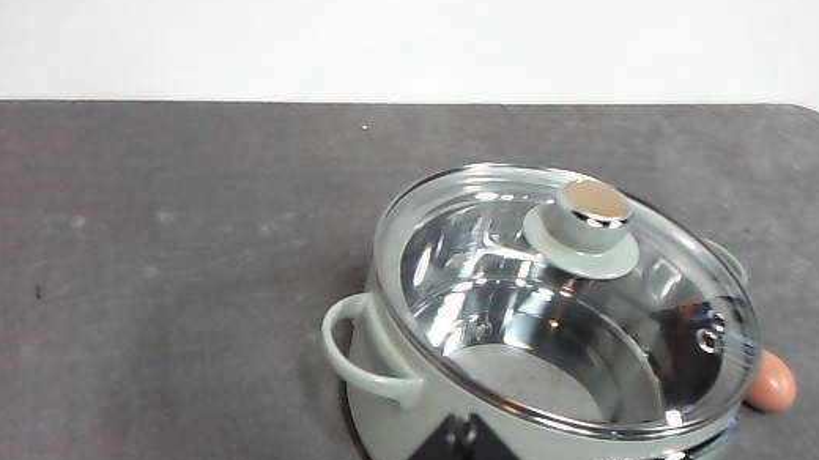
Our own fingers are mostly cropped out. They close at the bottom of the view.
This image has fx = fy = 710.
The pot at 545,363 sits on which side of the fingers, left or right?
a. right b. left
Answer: a.
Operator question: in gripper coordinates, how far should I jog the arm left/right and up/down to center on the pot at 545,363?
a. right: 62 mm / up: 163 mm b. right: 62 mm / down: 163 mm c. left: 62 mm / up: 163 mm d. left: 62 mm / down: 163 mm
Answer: b.
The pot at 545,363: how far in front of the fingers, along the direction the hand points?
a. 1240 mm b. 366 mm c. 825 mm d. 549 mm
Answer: b.
